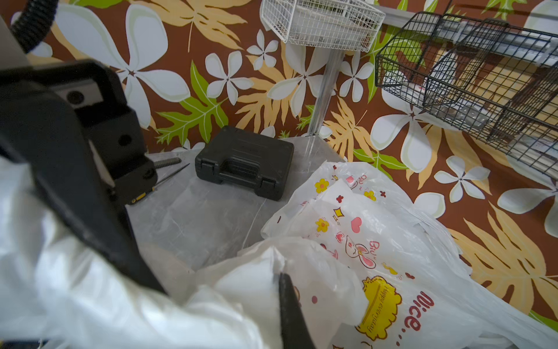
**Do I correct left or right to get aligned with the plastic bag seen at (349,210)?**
right

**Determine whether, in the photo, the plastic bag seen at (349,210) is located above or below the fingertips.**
above

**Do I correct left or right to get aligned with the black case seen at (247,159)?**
left

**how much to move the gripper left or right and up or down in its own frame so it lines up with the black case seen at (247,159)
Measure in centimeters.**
left: 8.3 centimeters, down: 10.6 centimeters

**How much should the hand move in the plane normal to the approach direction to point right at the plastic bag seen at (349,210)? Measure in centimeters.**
right: 14.9 centimeters, down: 16.0 centimeters

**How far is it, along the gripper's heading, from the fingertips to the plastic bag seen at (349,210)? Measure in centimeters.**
approximately 27.7 centimeters

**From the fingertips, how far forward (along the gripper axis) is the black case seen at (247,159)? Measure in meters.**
approximately 0.406 meters

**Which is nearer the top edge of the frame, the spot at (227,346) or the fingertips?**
the fingertips

